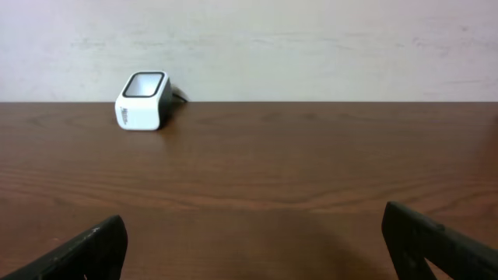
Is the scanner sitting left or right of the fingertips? Left.
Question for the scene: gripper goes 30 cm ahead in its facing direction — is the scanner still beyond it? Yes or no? Yes.
